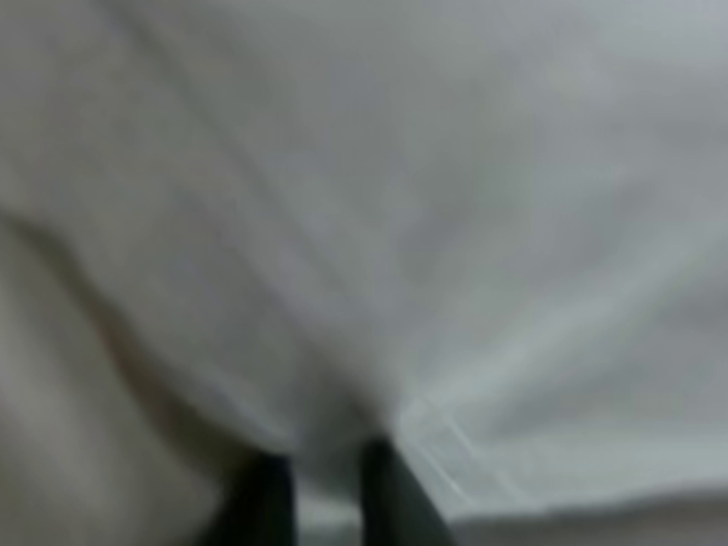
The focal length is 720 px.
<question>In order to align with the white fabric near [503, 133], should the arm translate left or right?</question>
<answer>right</answer>
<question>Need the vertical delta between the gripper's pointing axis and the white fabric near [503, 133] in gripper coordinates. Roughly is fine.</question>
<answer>up: 39 millimetres</answer>
